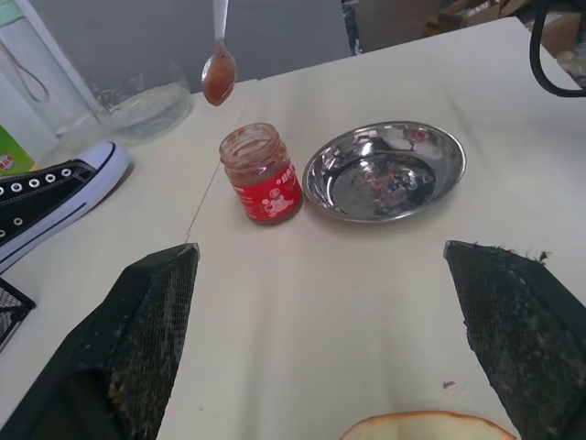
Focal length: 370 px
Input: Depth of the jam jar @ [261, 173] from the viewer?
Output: Around 29.9 centimetres.
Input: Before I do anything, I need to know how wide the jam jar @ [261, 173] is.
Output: Around 5.3 centimetres.
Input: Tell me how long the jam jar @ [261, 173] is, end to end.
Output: Around 9.1 centimetres.
